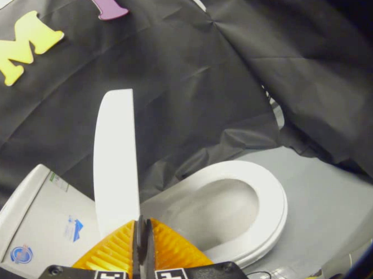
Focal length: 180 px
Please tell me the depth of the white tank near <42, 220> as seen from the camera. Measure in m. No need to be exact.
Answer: The white tank near <42, 220> sits about 0.27 m away.
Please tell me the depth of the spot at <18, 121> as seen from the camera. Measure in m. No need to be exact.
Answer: The spot at <18, 121> sits about 0.60 m away.
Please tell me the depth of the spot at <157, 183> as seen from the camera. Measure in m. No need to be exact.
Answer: The spot at <157, 183> sits about 1.13 m away.
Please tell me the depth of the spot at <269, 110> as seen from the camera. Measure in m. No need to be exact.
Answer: The spot at <269, 110> sits about 1.02 m away.
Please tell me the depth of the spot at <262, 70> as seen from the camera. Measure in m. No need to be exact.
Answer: The spot at <262, 70> sits about 0.71 m away.
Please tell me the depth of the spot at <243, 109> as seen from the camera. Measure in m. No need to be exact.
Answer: The spot at <243, 109> sits about 1.02 m away.
